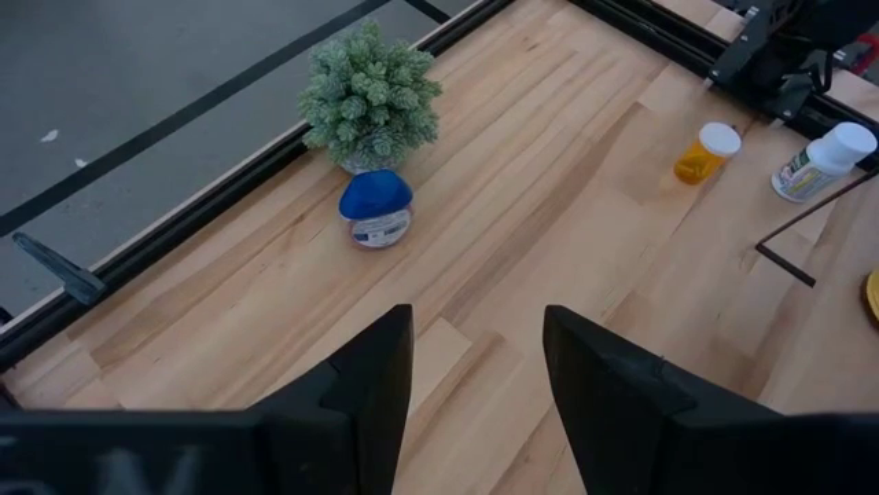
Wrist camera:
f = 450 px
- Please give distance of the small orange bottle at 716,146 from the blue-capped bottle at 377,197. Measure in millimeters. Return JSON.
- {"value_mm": 390}
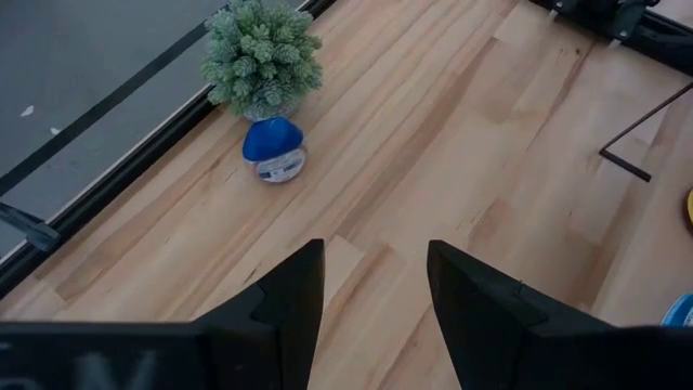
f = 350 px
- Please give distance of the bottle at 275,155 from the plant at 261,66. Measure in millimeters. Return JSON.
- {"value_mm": 100}
